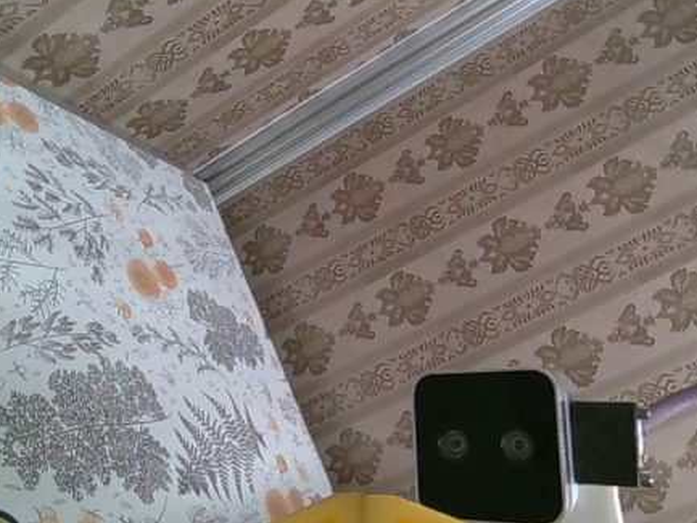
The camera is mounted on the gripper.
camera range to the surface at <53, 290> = 17.1 in
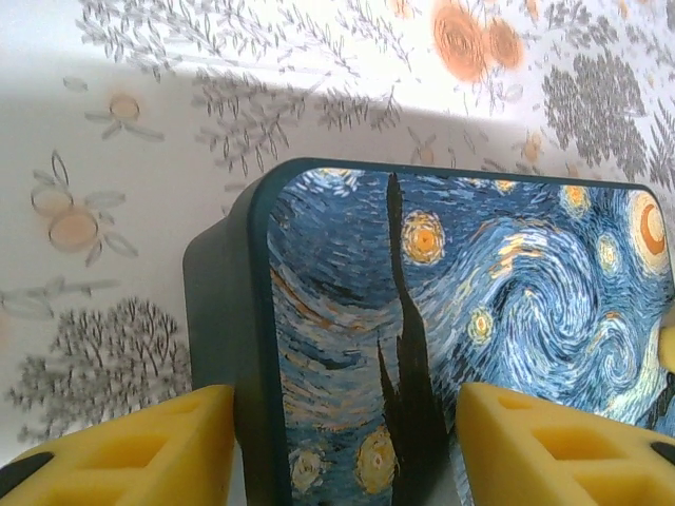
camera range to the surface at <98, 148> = 5.0 in
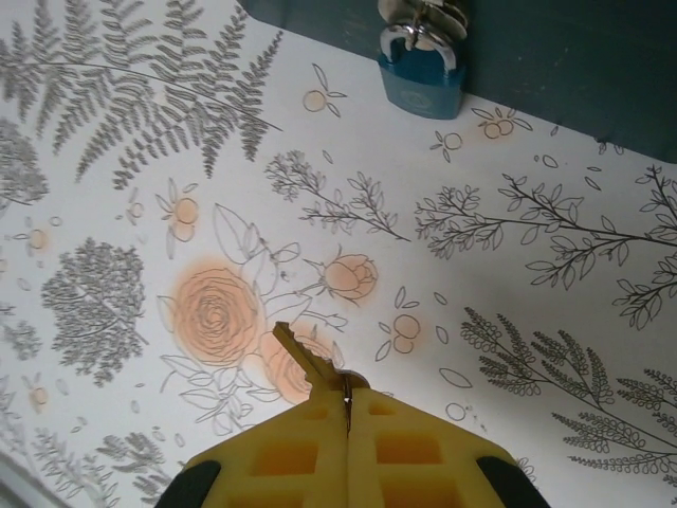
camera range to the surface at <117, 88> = 6.9 in
